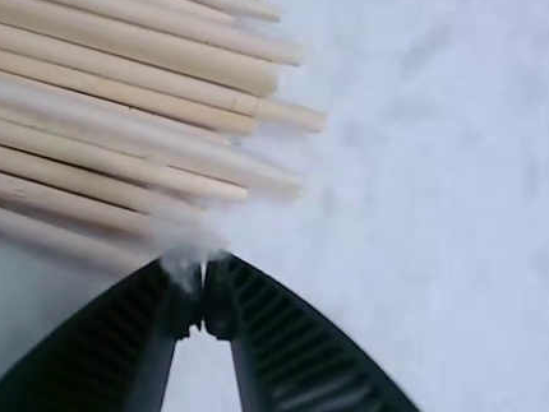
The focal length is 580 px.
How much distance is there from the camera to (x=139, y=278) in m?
0.120

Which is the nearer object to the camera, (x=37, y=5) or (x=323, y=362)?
(x=323, y=362)

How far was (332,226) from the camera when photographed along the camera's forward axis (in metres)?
0.160

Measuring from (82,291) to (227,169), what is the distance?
48mm

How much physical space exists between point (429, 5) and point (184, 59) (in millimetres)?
79

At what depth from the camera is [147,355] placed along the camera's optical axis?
10.1 cm

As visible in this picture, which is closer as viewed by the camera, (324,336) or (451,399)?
(324,336)

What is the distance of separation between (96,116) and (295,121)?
0.053m

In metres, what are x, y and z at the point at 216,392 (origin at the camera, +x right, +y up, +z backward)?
(-0.014, -0.046, -0.144)

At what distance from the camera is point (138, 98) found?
14.6 centimetres

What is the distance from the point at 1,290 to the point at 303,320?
7.4 centimetres

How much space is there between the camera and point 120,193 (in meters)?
0.141

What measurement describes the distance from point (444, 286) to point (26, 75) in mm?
125

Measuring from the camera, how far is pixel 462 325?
16.7cm

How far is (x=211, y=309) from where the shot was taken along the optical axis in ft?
0.405

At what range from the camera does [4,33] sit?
5.40 inches

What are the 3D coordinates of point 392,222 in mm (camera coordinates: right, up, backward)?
(33, -5, -165)

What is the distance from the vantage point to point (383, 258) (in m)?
0.163

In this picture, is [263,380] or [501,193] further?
[501,193]

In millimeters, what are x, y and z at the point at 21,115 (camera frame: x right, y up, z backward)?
(-62, 22, -136)
